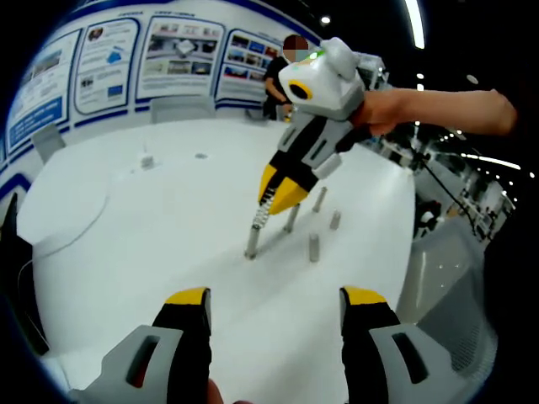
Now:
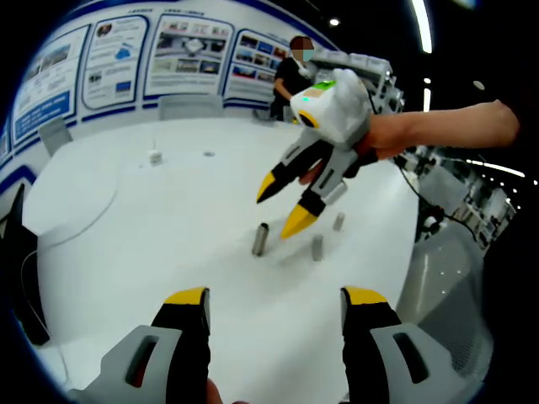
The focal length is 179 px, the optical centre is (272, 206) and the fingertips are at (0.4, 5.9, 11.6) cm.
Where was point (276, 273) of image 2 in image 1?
[272, 276]
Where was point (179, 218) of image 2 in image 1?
[172, 223]
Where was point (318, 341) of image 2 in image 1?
[317, 341]
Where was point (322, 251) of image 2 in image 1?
[319, 251]
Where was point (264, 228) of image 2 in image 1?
[255, 230]
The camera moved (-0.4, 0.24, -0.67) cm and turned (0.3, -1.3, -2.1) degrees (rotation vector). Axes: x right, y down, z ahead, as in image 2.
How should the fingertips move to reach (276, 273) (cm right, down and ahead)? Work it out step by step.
Match in image 1: (272, 276)
Lens distortion: small
Without the rotation = (272, 276) rotated by (-0.3, 1.3, 2.1) degrees = (273, 277)
Parallax in y = 277 − 273 = 4 px, too small to triangulate
Depth ≈ 23.9 cm
Right of the camera ≈ 0.6 cm
Down from the camera ≈ 9.6 cm
Offset = (right, down, depth) − fingertips = (0.6, 9.6, 23.9) − (0.4, 5.9, 11.6) = (0.2, 3.7, 12.3) cm
Is that point where the fingertips would close? no
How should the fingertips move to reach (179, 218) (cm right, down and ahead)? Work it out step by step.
Match in image 1: (172, 223)
Lens distortion: too large to triangulate
Depth ≈ 27.6 cm
Right of the camera ≈ -15.8 cm
Down from the camera ≈ 2.1 cm
Offset = (right, down, depth) − fingertips = (-15.8, 2.1, 27.6) − (0.4, 5.9, 11.6) = (-16.2, -3.8, 16.0) cm
Is that point where the fingertips would close? no
